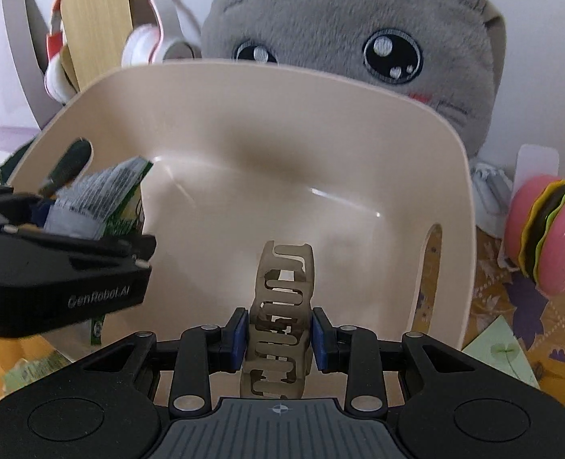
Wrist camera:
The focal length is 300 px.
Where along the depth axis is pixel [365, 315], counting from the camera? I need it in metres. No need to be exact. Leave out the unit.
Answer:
0.21
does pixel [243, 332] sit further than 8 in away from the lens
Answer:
Nope
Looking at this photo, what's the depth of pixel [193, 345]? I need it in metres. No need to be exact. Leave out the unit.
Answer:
0.08
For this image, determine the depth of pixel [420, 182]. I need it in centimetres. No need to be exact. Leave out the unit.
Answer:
20
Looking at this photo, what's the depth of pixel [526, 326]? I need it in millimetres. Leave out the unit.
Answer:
198
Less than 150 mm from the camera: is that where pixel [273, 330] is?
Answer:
Yep
